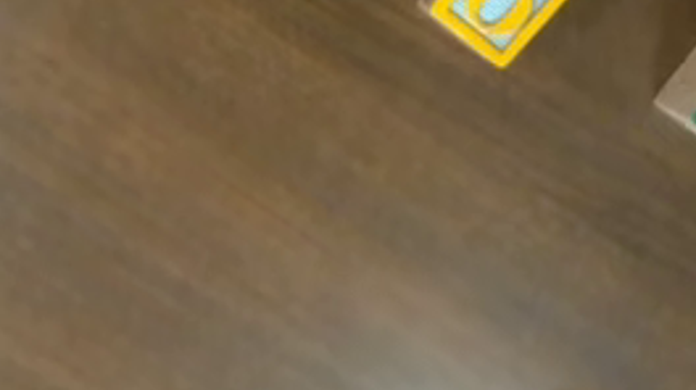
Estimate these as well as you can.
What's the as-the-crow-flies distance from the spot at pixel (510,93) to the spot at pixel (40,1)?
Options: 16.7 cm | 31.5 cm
16.7 cm
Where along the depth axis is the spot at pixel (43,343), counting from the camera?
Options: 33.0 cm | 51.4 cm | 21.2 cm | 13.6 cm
33.0 cm
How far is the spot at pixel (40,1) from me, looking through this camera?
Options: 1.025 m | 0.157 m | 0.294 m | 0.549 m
0.294 m
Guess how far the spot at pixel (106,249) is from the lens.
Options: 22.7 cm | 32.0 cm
32.0 cm
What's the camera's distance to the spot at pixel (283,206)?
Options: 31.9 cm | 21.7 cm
31.9 cm
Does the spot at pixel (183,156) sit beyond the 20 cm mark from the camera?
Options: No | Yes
Yes
